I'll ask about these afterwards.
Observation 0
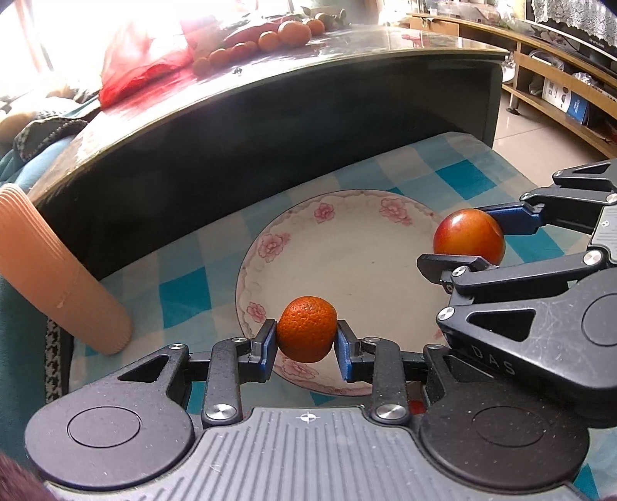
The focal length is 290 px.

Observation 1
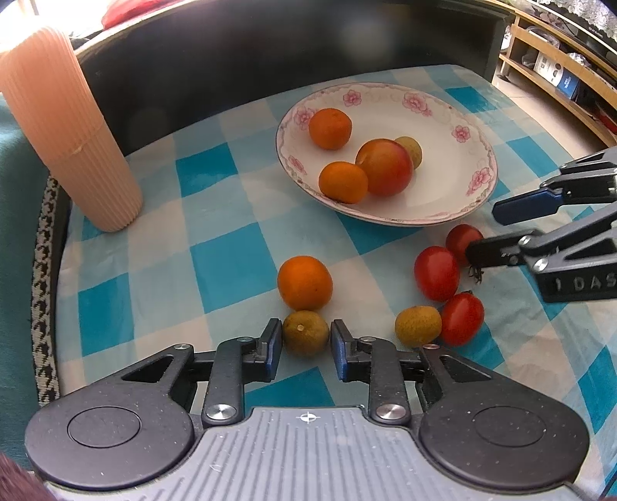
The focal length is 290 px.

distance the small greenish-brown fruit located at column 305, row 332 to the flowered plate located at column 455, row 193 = 163 mm.
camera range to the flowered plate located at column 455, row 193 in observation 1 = 207 mm.
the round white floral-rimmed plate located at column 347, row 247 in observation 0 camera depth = 259 mm.
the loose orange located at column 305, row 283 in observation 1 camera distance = 160 mm.
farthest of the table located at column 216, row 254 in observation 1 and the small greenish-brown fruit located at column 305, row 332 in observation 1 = The table.
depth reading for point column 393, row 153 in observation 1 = 185 mm.
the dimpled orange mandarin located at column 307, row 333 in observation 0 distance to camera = 136 mm.
